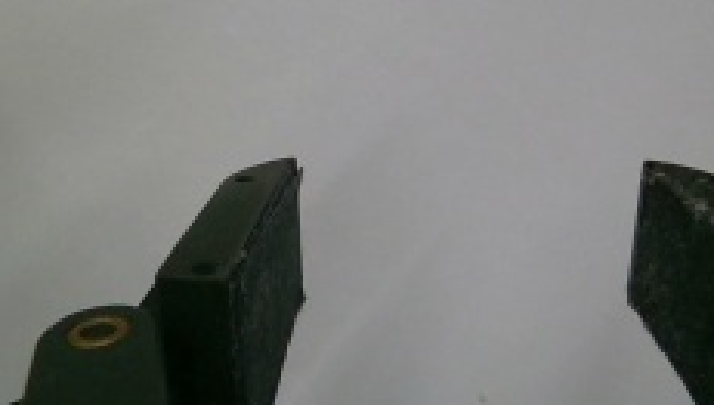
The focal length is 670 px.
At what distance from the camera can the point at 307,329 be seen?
0.168 meters

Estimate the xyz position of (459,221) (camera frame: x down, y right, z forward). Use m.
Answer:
(0.005, 0.029, 0.187)

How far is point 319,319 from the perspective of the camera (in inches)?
6.67

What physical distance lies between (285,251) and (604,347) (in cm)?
11.6

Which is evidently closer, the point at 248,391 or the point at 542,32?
the point at 248,391

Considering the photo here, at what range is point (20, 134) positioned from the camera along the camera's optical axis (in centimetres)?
17.9

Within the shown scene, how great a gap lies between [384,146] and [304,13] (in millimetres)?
52

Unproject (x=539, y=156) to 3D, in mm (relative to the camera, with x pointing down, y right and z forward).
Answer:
(-14, 56, 201)

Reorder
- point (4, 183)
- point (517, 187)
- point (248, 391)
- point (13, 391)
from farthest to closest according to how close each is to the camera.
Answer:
point (517, 187)
point (4, 183)
point (13, 391)
point (248, 391)

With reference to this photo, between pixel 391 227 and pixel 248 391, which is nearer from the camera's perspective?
pixel 248 391

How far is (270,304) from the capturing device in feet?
0.292

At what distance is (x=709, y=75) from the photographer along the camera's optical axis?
22.5cm

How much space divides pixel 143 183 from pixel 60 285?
0.032m

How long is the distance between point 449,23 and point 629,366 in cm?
11.9

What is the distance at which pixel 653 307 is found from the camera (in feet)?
0.315

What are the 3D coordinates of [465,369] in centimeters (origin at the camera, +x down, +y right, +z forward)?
(4.3, 2.8, 16.9)

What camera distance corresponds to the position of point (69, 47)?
0.632 ft

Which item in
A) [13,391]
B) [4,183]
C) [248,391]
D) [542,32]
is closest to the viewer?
[248,391]

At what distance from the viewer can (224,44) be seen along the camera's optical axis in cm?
20.1

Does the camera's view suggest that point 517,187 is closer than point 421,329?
No

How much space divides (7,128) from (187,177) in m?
0.047

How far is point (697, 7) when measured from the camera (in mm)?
238

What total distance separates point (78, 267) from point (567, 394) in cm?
12.6
